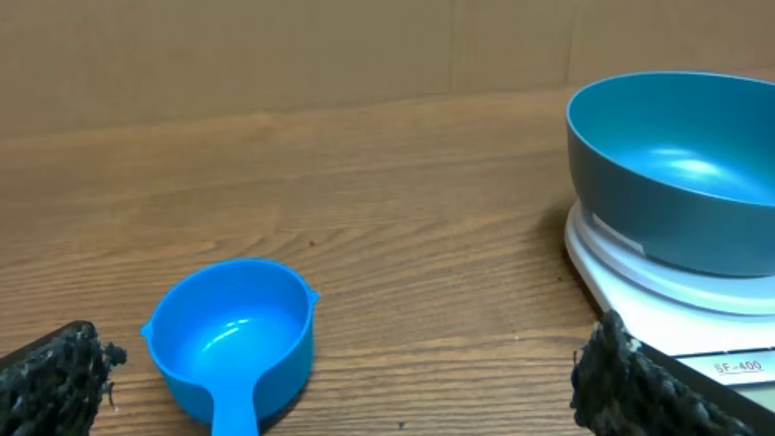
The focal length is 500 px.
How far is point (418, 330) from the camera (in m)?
0.31
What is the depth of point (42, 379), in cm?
7.8
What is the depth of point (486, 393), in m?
0.27
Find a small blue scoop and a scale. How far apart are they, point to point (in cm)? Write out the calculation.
Small blue scoop: at (228, 331), depth ≈ 30.5 cm
Scale: at (749, 328), depth ≈ 26.3 cm
Gap across the image ≈ 28.7 cm
Depth gap = 30.5 - 26.3 = 4.2 cm
Total distance = √(gap across the image² + depth gap²) = √(28.7² + 4.2²) = 29.0 cm
